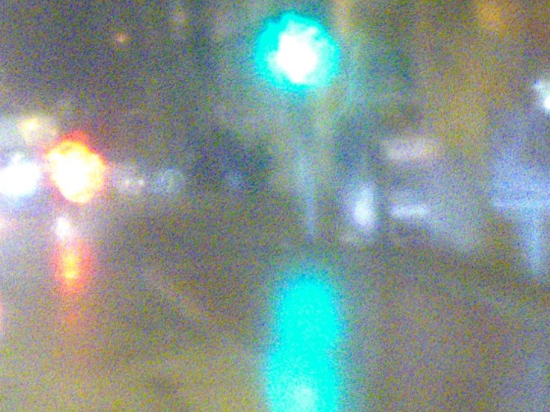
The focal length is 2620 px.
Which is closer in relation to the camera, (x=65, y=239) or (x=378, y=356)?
(x=378, y=356)

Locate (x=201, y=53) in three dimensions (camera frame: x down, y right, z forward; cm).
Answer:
(-208, -100, 3587)

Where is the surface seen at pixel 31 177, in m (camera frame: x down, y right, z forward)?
(-0.42, -3.61, 38.85)

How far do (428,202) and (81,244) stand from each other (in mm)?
10333

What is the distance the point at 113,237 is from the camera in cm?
3895

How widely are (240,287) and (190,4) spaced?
3.22 meters

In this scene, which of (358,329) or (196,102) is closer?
(358,329)

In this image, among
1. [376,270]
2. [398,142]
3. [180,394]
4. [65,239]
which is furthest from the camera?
[65,239]

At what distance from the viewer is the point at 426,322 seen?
29.6m

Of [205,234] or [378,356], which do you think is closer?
[205,234]

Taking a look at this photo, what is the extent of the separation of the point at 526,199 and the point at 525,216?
155 millimetres

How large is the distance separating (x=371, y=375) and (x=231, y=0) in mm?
5445

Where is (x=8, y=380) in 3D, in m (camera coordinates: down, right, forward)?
(1.06, -1.63, 16.00)

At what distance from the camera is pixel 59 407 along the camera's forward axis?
1493 centimetres

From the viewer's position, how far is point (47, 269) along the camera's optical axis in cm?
3886

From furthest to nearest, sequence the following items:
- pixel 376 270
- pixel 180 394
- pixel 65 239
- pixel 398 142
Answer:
pixel 65 239 > pixel 398 142 > pixel 376 270 > pixel 180 394

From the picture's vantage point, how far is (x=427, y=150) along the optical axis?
29625 millimetres

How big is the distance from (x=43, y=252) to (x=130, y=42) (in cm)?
438

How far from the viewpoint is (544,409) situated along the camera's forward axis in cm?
2349

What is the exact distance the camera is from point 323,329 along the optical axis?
97.1ft

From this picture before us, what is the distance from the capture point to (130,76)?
35946mm

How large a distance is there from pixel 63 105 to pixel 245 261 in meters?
4.67

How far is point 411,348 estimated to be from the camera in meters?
29.6
